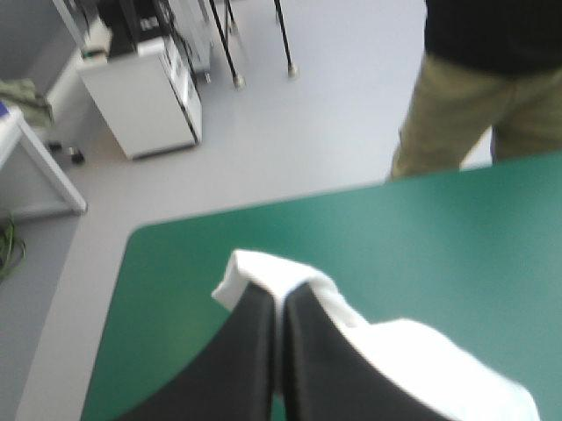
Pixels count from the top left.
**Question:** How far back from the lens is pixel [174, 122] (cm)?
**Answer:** About 215.3 cm from the camera.

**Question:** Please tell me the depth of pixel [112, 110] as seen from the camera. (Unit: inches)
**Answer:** Approximately 81.3 in.

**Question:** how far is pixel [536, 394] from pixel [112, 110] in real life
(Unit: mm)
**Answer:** Estimated: 1999 mm.

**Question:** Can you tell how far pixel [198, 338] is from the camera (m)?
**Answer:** The camera is 0.623 m from pixel [198, 338].

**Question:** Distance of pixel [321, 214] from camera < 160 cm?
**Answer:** Yes

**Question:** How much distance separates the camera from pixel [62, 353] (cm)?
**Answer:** That's 155.5 cm.

